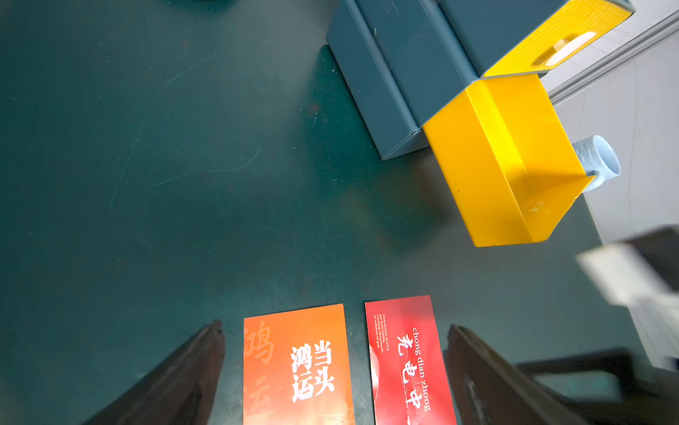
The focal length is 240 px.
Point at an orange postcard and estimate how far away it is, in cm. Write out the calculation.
Position in the image: (295, 350)
Edges: (243, 366), (349, 364)
Size in pixels = √((349 - 243)² + (366 - 364)²) = 106 px
True size ≈ 9.8 cm
Depth = focal length · true size / size in pixels = 240 · 9.8 / 106 = 22.2 cm
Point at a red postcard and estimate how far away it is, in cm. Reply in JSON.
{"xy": [411, 391], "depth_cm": 25.1}
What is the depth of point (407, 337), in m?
0.267
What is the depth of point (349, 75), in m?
0.326
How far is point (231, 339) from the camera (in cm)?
20.2
